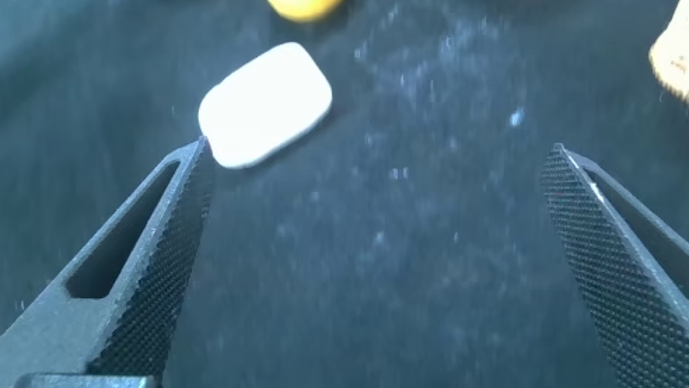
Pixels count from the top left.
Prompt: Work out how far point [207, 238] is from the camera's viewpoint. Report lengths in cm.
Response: 28.6 centimetres

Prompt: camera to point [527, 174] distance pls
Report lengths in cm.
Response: 24.2 centimetres

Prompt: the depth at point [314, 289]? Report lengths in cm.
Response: 25.0 centimetres

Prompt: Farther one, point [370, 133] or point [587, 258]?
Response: Point [370, 133]

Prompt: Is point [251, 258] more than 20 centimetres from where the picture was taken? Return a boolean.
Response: True

